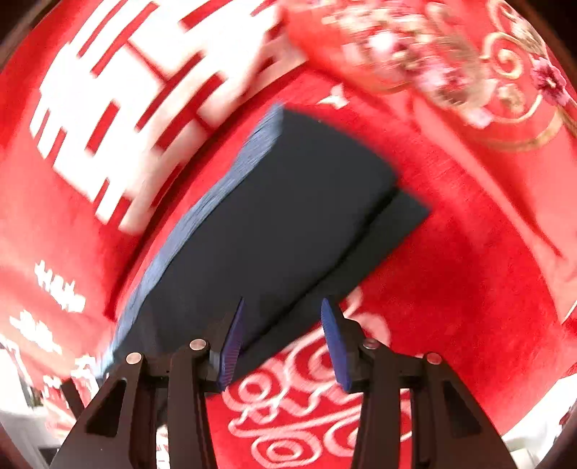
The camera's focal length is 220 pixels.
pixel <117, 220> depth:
234 mm
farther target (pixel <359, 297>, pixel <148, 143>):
pixel <148, 143>
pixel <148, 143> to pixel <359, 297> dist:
257 mm
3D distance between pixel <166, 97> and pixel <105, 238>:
205 mm
